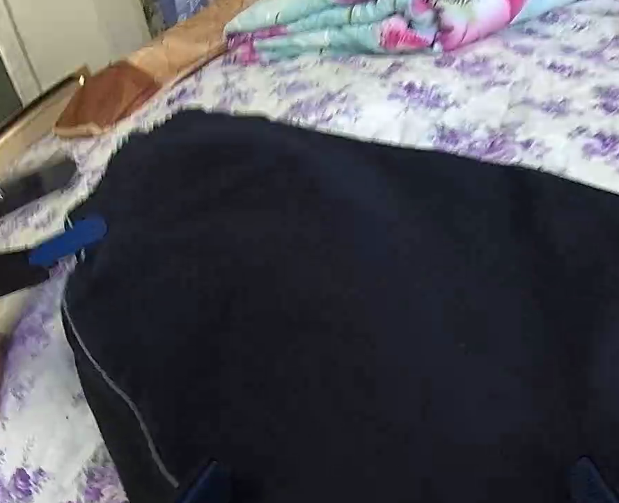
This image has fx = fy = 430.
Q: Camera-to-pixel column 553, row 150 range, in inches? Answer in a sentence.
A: The z-distance from the camera to pixel column 553, row 150 is 9.4 inches.
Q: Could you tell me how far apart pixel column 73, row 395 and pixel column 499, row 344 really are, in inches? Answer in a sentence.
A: Between pixel column 73, row 395 and pixel column 499, row 344, the distance is 7.9 inches.
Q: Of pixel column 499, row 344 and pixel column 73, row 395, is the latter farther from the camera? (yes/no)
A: Yes
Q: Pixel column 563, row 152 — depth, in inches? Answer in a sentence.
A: Looking through the camera, pixel column 563, row 152 is about 9.2 inches away.
